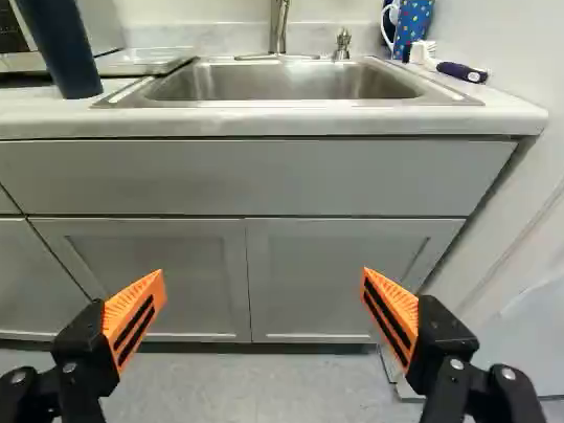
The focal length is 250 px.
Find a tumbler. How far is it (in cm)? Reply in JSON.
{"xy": [59, 40], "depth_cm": 39.4}
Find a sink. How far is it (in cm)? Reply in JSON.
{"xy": [284, 85], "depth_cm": 76.0}
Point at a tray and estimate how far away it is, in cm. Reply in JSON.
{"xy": [148, 66], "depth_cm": 59.0}
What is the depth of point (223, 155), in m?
0.42
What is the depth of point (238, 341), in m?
0.80
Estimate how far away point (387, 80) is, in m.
0.60
